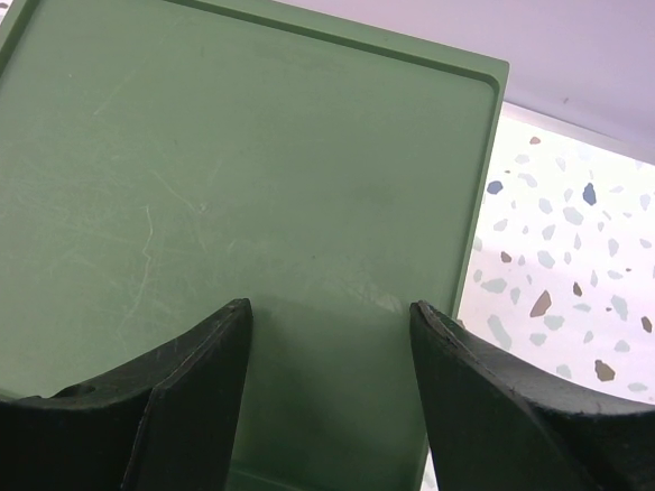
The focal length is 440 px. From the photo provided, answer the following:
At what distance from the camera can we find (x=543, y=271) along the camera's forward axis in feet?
1.259

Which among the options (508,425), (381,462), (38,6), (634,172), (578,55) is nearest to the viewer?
(508,425)

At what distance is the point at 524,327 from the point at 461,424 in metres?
0.315

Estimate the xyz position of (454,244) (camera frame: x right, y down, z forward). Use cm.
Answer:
(4.6, 0.0, 15.9)

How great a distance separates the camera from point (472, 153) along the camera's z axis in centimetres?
16.8

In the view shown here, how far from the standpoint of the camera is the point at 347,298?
0.154 meters

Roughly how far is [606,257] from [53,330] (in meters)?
0.418

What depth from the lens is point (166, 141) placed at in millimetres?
169

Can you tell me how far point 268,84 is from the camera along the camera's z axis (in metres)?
0.174

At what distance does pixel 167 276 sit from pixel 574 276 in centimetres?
35.7

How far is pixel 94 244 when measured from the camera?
0.159 metres

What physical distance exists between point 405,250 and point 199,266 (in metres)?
0.074

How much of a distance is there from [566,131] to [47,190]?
43.2 centimetres

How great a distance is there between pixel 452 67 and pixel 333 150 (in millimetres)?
58

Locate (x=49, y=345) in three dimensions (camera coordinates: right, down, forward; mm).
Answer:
(-95, 34, 150)

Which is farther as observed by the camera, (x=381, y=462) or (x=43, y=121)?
(x=43, y=121)

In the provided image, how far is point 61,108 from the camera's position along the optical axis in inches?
6.77

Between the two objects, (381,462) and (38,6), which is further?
(38,6)

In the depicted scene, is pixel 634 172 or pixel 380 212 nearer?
pixel 380 212

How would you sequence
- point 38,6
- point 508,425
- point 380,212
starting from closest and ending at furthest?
1. point 508,425
2. point 380,212
3. point 38,6

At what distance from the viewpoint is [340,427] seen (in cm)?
14.3

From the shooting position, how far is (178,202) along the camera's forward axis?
16.3cm

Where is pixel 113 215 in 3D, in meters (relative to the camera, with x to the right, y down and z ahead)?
(-0.078, -0.011, 0.162)
